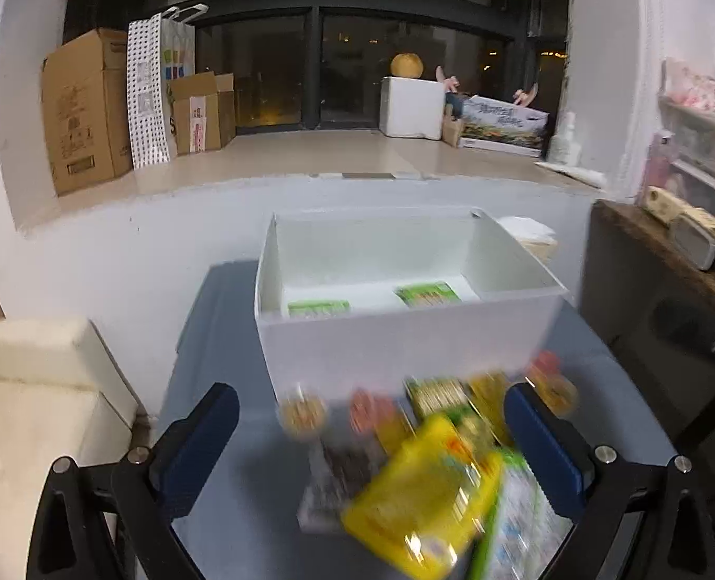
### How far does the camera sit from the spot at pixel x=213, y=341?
37.1 cm

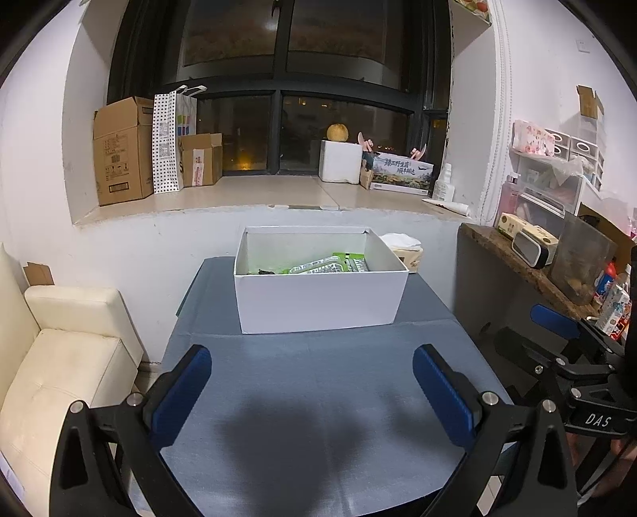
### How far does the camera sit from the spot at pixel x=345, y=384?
33.5 cm

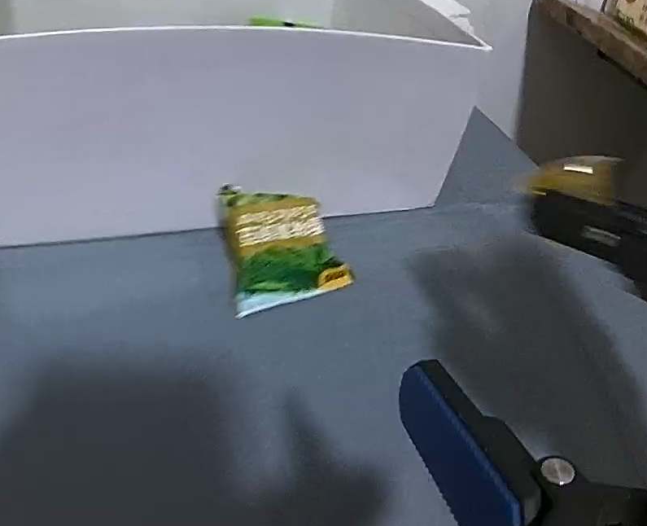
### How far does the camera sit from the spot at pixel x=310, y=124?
25.0 cm

